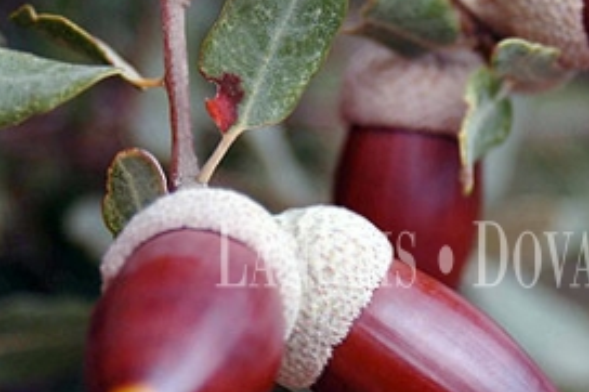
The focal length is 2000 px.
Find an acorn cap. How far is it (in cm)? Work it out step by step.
Pixel: (217, 221)
Opposite edges: (133, 217), (297, 258)
Span in pixels = √((297 − 133)² + (258 − 217)²) = 169 px
Physical span ≈ 1.4 cm
Distance from the camera = focal length × physical span ÷ span in pixels = 2000 × 1.4 ÷ 169 = 16.6 cm
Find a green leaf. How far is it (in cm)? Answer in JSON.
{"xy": [276, 31], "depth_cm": 17.7}
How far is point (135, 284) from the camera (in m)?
0.153
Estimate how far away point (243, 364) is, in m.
0.150
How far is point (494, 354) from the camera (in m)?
0.172
